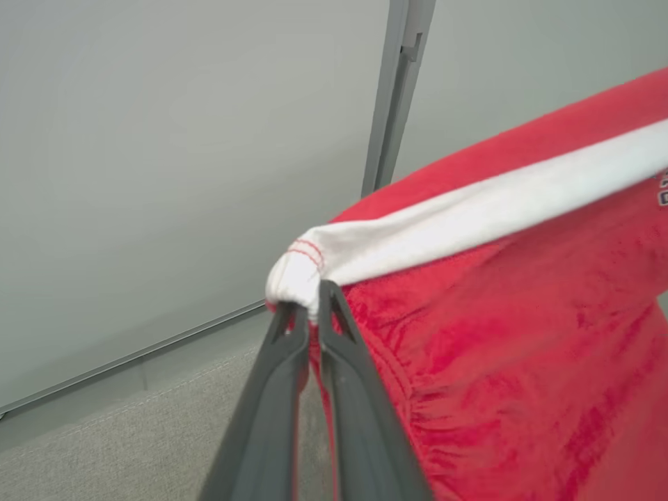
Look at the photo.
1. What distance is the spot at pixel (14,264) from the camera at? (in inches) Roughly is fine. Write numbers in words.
fourteen inches
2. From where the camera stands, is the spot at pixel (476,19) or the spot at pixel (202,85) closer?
the spot at pixel (202,85)
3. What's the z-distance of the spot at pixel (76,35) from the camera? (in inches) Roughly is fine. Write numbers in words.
ten inches
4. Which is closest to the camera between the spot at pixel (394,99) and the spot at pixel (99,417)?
the spot at pixel (99,417)
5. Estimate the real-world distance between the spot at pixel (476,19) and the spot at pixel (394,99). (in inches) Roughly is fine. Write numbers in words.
five inches
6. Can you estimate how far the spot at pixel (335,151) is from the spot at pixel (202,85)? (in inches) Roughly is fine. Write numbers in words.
eight inches
